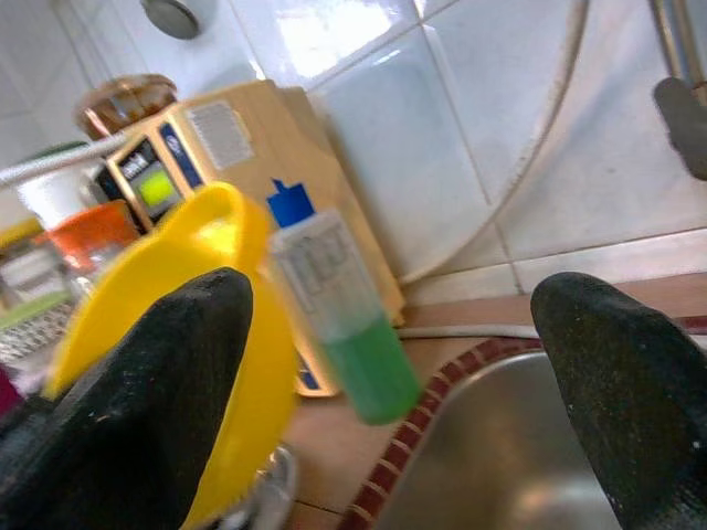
What distance is there between point x=329, y=83 and point x=399, y=304? Use centimeters.
=> roughly 23.8 centimeters
Which is farther from the spot the photo was taken from, point x=329, y=83 or point x=673, y=103?
=> point x=329, y=83
Depth estimate for point x=399, y=304, please. Use centimeters.
=> roughly 46.6 centimeters
Is it more than 20 centimeters from the camera to point x=602, y=28? (Y/N)
=> Y
I want the one farther from the camera, point x=485, y=108 or point x=610, y=108.
=> point x=485, y=108
Give the depth of point x=657, y=88 relative to the camera. Use centimeters.
=> roughly 25.5 centimeters
How far off is point x=602, y=28 from point x=673, y=103? Use centimeters.
=> roughly 8.9 centimeters
